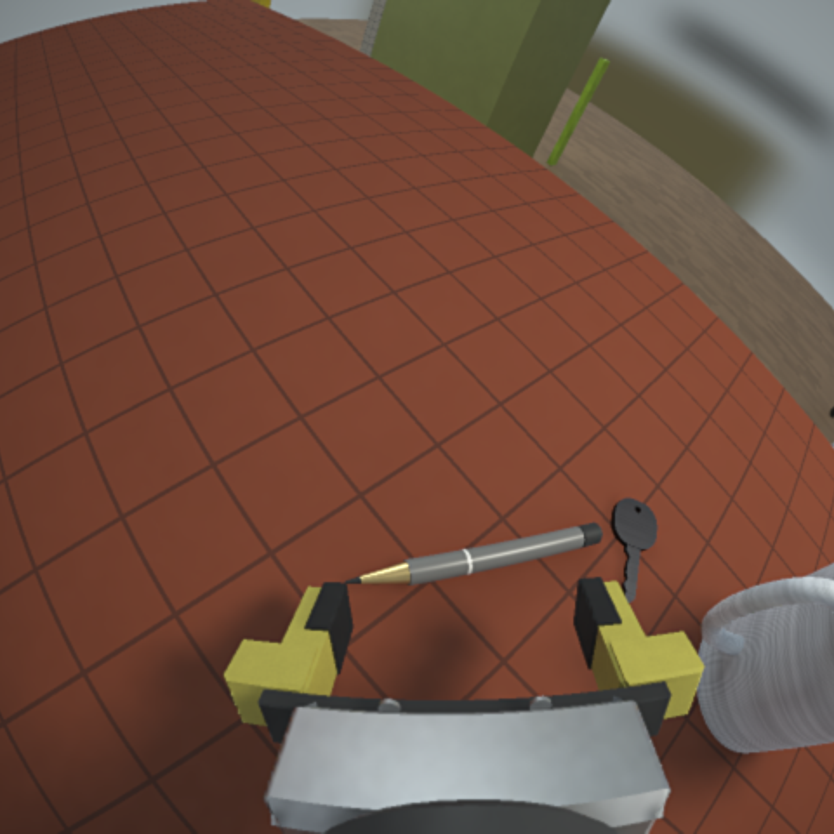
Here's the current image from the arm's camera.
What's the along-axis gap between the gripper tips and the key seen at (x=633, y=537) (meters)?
Estimated 0.073 m.
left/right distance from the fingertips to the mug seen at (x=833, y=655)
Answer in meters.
Probably 0.139 m right.
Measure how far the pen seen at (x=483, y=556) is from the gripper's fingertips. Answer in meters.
0.040 m.
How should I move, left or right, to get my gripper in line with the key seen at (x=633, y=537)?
The key seen at (x=633, y=537)? right.
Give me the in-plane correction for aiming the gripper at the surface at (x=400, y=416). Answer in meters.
Approximately 0.028 m left and 0.042 m up.
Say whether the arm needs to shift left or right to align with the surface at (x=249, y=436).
Left, as far as I can tell.
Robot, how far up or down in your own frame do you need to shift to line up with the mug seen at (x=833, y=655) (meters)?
Jog 0.022 m down.
